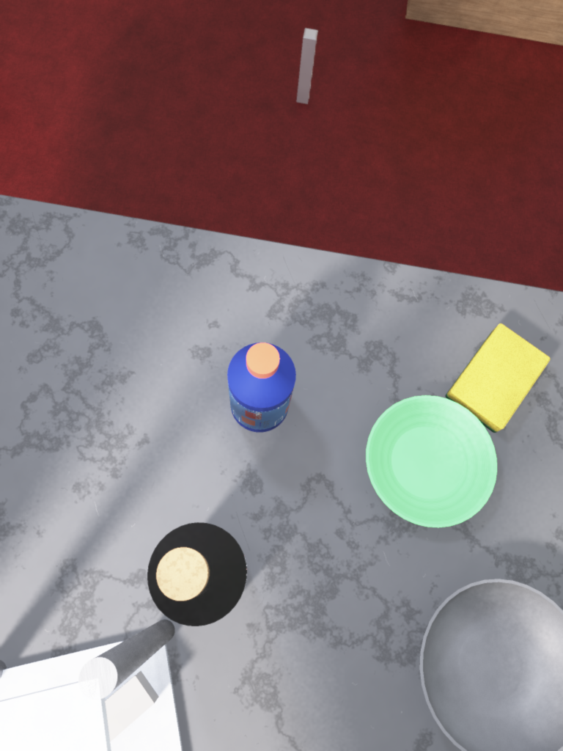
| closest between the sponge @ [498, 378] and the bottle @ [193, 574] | the bottle |
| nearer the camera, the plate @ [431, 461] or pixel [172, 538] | pixel [172, 538] |
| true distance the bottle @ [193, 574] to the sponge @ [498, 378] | 47.1 cm |
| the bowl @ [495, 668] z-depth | 63.4 cm |
